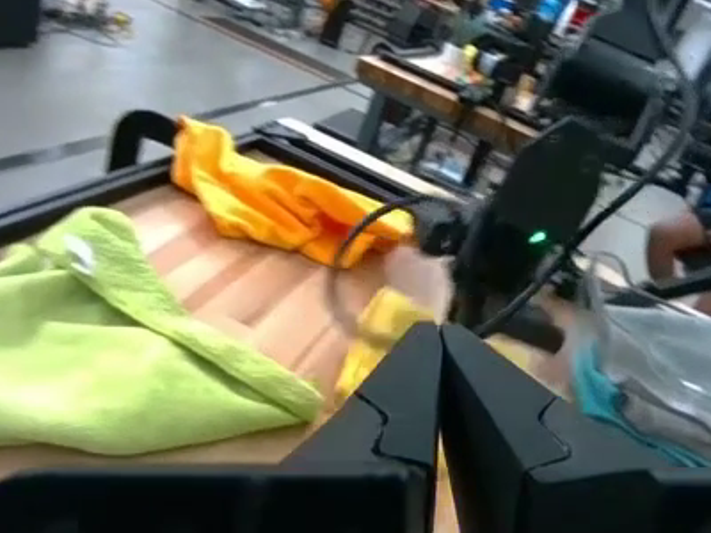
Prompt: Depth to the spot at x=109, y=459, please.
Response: 31.7 centimetres

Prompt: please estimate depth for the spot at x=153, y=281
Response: 41.6 centimetres

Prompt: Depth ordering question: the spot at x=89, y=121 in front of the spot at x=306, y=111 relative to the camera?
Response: Yes

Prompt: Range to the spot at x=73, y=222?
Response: 42.0 centimetres

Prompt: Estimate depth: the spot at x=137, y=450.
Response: 31.6 centimetres

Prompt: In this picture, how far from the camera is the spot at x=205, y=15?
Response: 497.5 centimetres

